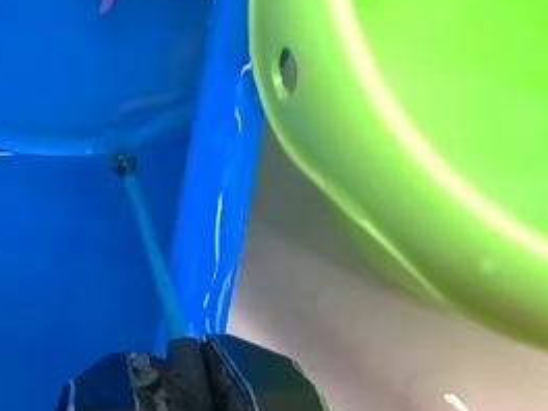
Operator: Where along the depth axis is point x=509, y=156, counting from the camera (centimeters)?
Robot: 18.3 cm.
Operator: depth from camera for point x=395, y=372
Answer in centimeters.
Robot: 18.6 cm.
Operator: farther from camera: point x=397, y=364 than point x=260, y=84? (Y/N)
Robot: Y.
